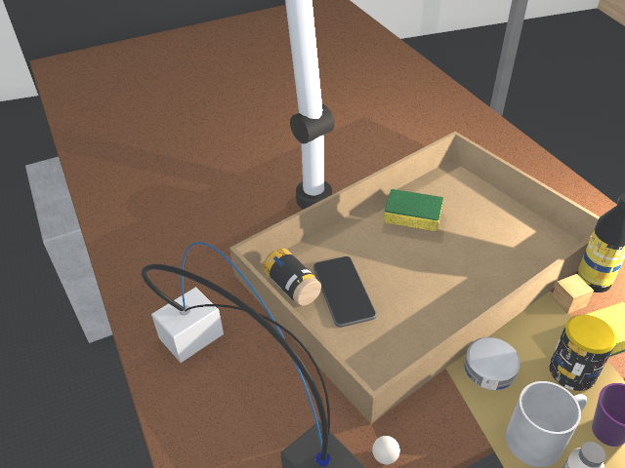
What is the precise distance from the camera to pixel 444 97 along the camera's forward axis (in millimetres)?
1635

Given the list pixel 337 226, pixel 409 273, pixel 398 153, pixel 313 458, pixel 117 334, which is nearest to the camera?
pixel 313 458

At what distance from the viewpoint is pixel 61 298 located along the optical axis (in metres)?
2.335

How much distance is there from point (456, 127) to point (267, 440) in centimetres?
93.8

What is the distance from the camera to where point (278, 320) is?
1087 mm

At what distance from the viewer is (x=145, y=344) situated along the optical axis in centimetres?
106.8

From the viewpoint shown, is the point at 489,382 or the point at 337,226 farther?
the point at 337,226

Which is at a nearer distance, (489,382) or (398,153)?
(489,382)

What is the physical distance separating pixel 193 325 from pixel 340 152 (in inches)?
24.76

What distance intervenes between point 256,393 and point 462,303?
406mm

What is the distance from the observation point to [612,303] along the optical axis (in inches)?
43.80

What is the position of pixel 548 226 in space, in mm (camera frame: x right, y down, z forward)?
(485, -15, 1259)

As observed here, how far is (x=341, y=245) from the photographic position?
1.232 m

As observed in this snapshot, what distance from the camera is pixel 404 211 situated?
1.249 metres

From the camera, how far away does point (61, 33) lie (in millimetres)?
1823

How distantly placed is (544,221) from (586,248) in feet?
0.489

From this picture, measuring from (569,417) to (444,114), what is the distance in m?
0.898

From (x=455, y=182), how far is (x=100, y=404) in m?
1.371

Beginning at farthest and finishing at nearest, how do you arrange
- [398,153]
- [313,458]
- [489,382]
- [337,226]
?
[398,153] → [337,226] → [489,382] → [313,458]

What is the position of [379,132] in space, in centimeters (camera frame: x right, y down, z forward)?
(16.6, -25.4, 152.3)

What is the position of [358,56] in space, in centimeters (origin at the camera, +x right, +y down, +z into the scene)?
(13.7, -52.7, 181.0)

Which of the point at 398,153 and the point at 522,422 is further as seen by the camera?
the point at 398,153

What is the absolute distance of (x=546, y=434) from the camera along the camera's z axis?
0.832 metres
